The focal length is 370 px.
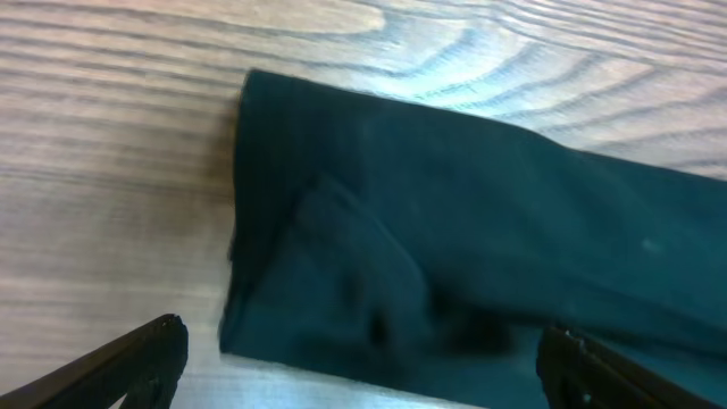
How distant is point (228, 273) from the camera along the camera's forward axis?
0.489 ft

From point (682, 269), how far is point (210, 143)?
224 mm

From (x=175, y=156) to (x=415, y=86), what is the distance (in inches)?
3.99

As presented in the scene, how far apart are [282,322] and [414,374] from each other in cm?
6.2

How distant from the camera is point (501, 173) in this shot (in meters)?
0.161

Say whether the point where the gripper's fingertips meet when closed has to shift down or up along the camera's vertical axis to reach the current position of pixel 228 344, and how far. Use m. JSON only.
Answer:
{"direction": "down", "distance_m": 0.023}

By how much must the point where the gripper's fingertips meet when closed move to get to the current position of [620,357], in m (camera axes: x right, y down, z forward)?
(0.052, -0.004, -0.023)

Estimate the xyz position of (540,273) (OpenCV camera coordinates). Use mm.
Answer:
(80, 31, 166)

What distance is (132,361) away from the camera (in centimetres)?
7.3

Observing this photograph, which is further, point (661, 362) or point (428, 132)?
point (661, 362)

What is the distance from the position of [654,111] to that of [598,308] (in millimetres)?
97

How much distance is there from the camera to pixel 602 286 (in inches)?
6.75

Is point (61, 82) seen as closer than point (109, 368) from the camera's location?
No

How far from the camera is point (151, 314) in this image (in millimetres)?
145

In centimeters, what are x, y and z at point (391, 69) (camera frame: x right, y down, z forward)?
(1.1, -5.7, 15.5)

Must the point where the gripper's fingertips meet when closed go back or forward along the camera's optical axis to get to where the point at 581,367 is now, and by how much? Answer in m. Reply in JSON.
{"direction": "back", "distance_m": 0.018}

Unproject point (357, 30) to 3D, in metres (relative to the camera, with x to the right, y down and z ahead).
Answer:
(-0.003, -0.072, 0.152)

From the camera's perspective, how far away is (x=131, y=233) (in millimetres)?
143

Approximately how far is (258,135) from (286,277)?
5.9 cm

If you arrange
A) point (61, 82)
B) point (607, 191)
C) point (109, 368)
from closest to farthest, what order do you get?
point (109, 368)
point (61, 82)
point (607, 191)

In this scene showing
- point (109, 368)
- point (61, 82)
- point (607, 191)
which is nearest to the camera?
point (109, 368)

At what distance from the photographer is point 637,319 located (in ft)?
0.576

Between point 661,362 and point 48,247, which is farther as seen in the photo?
point 661,362

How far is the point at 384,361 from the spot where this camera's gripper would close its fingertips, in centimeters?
7.3

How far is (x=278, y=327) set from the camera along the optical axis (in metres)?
0.151

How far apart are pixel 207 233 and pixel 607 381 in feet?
0.445

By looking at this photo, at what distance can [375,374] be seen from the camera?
0.523 feet
